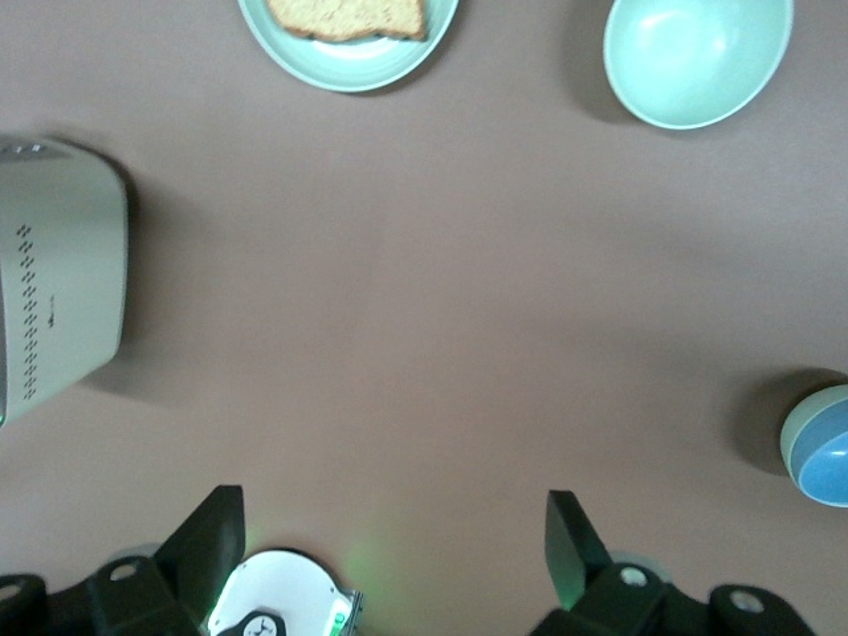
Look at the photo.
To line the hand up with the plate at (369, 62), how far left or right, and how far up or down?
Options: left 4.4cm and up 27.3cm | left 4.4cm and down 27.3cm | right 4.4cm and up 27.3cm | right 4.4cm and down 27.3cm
left 4.4cm and up 27.3cm
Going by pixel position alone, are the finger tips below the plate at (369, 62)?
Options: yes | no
yes
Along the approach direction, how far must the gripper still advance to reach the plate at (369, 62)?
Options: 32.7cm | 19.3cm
32.7cm
